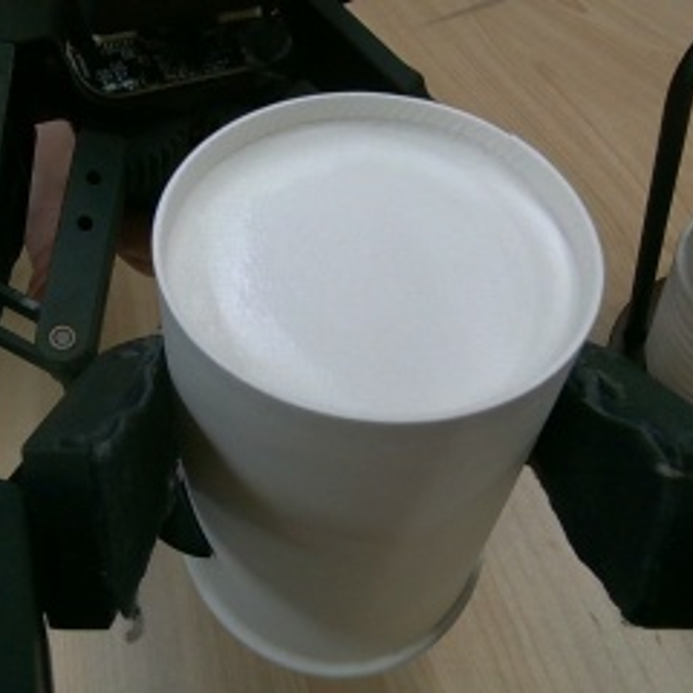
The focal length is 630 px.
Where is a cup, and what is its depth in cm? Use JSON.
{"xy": [371, 290], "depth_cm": 7.6}
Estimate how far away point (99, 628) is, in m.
0.071
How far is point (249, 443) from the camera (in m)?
0.072
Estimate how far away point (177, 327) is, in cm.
7.2
